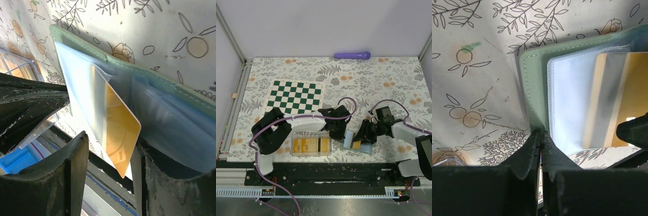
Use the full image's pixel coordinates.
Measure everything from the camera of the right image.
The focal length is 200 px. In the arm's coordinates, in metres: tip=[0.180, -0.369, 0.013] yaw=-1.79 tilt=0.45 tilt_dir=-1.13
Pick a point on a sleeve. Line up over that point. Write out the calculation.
Sleeve: at (571, 103)
Spot straight below the gripper: (538, 131)
Offset right in the picture ≈ 0.023 m
Offset up in the picture ≈ 0.026 m
Picture right, in the arm's axes = (cos(yaw), sin(yaw)) = (cos(-1.79), sin(-1.79)) = (-0.217, -0.976)
Picture up, in the arm's axes = (-sin(yaw), cos(yaw)) = (0.976, -0.217)
Move = offset right × picture right + offset up × picture up = 0.023 × (-0.217, -0.976) + 0.026 × (0.976, -0.217) = (0.020, -0.028) m
Goal = tip + move = (0.180, -0.369) + (0.020, -0.028) = (0.200, -0.397) m
Length of the move = √(0.020² + (-0.028)²) = 0.034 m
Lined up already (within 0.02 m)? 0.034 ≥ 0.02, so no
